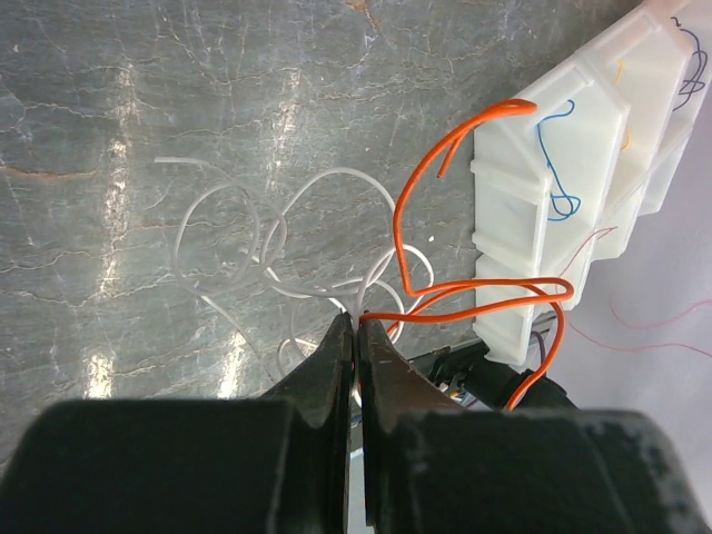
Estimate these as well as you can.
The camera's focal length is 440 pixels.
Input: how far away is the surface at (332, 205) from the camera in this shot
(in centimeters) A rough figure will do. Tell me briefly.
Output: Somewhere near 30 cm.
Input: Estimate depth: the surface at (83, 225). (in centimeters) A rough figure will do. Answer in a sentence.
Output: It's about 20 cm away.
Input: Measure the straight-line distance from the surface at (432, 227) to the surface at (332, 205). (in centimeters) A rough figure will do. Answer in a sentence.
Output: The distance is about 13 cm.
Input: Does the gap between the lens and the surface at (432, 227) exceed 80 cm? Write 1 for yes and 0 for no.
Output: 0
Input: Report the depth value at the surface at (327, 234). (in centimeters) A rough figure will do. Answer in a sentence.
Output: The camera is 31 cm from the surface at (327, 234).
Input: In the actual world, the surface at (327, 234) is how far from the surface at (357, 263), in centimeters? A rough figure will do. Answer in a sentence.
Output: I get 5 cm.
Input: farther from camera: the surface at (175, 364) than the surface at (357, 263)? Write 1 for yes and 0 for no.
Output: 0
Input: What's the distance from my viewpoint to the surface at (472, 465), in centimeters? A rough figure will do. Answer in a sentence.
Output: It's 3 cm away.
